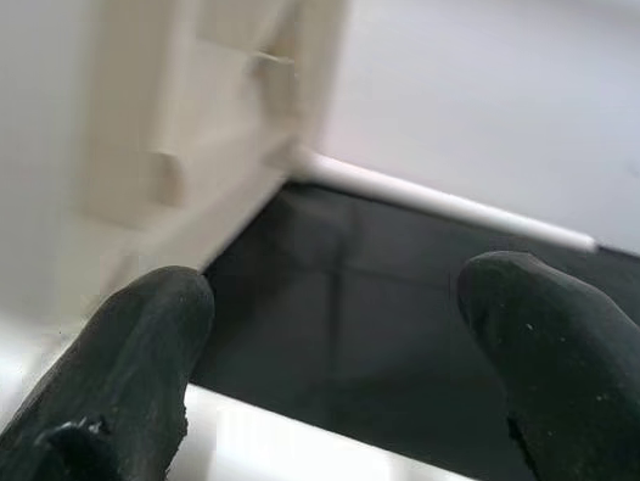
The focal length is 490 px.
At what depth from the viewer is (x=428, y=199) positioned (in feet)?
1.97

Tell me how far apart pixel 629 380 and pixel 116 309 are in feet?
0.23

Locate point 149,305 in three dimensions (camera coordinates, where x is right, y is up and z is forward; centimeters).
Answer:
(-2.6, -1.0, 7.5)

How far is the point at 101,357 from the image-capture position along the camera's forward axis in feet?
0.21

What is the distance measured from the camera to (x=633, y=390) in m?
0.06

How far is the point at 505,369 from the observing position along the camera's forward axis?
0.09 m

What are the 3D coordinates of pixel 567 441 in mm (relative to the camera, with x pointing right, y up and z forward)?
(34, -28, 70)

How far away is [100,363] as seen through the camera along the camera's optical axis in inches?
2.44

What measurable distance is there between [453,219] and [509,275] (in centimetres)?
52.3

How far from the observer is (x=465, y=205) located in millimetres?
610

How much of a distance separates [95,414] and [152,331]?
1.6cm

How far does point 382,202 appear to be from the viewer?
0.60 meters

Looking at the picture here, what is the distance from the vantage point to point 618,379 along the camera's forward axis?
0.205ft

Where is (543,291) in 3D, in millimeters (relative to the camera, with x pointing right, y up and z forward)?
(35, -8, 79)

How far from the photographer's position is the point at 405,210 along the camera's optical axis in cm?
59.4
